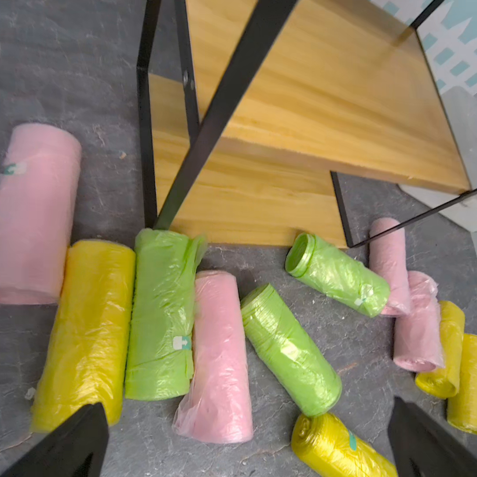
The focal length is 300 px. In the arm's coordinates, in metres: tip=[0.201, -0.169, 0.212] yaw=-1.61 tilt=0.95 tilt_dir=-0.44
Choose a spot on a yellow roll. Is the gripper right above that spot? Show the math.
Yellow roll: pixel (89, 338)
Going straight down, the gripper lands at: (147, 399)
Gap right in the image ≈ -0.047 m
Gap up in the image ≈ 0.040 m
Image right, in the arm's axes = (cos(yaw), sin(yaw)) = (cos(-1.61), sin(-1.61)) = (-0.039, -0.999)
Image up, in the arm's axes = (-sin(yaw), cos(yaw)) = (0.999, -0.039)
Move = gap right × image right + gap up × image up = -0.047 × (-0.039, -0.999) + 0.040 × (0.999, -0.039) = (0.042, 0.045) m
Goal = tip + move = (0.201, -0.169) + (0.042, 0.045) = (0.243, -0.124) m
Distance to move = √(0.042² + 0.045²) = 0.062 m
Lined up (within 0.02 m)? 0.062 ≥ 0.02, so no
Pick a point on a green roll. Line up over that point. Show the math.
Green roll: pixel (282, 343)
Going straight down, the gripper lands at: (147, 399)
Gap right in the image ≈ 0.126 m
Gap up in the image ≈ 0.044 m
Image right, in the arm's axes = (cos(yaw), sin(yaw)) = (cos(-1.61), sin(-1.61)) = (-0.039, -0.999)
Image up, in the arm's axes = (-sin(yaw), cos(yaw)) = (0.999, -0.039)
Move = gap right × image right + gap up × image up = 0.126 × (-0.039, -0.999) + 0.044 × (0.999, -0.039) = (0.039, -0.128) m
Goal = tip + move = (0.201, -0.169) + (0.039, -0.128) = (0.240, -0.297) m
Distance to move = √(0.039² + (-0.128)²) = 0.134 m
Already lined up (within 0.02 m)? 0.134 ≥ 0.02, so no
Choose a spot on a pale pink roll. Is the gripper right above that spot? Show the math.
Pale pink roll: pixel (215, 409)
Going straight down, the gripper lands at: (147, 399)
Gap right in the image ≈ 0.055 m
Gap up in the image ≈ -0.009 m
Image right, in the arm's axes = (cos(yaw), sin(yaw)) = (cos(-1.61), sin(-1.61)) = (-0.039, -0.999)
Image up, in the arm's axes = (-sin(yaw), cos(yaw)) = (0.999, -0.039)
Move = gap right × image right + gap up × image up = 0.055 × (-0.039, -0.999) + (-0.009) × (0.999, -0.039) = (-0.011, -0.055) m
Goal = tip + move = (0.201, -0.169) + (-0.011, -0.055) = (0.190, -0.224) m
Distance to move = √((-0.011)² + (-0.055)²) = 0.056 m
Lined up (within 0.02 m)? 0.056 ≥ 0.02, so no
